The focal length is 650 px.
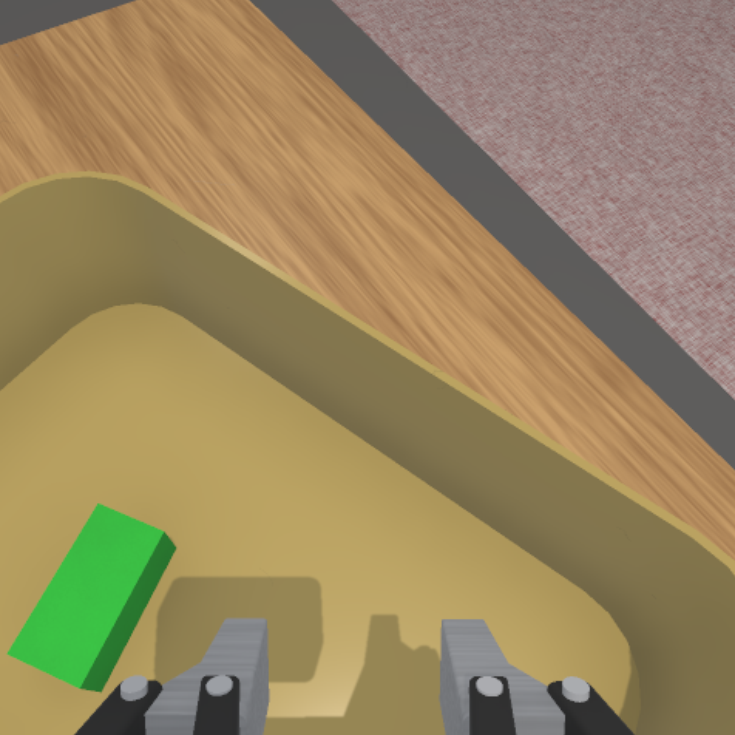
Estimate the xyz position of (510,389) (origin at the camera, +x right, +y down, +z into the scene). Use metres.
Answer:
(0.063, 0.010, 0.287)

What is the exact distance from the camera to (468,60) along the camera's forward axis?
1707mm

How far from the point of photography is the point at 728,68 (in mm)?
1768

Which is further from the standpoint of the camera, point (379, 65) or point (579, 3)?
point (579, 3)

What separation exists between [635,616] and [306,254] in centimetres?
20.5

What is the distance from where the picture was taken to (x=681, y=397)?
0.29 m

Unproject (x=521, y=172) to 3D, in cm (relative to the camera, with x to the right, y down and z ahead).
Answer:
(36.2, -46.1, 152.0)

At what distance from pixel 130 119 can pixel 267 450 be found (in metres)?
0.21

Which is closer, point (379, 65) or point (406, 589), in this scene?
point (406, 589)

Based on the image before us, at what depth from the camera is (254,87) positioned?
0.37 m

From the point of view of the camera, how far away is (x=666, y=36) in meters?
1.82

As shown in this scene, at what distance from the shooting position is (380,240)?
323 millimetres

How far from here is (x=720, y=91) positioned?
5.634 ft

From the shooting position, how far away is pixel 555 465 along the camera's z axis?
0.627 ft

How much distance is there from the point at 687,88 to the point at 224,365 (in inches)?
72.96

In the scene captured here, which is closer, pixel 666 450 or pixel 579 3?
pixel 666 450

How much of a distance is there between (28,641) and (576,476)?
0.17 meters
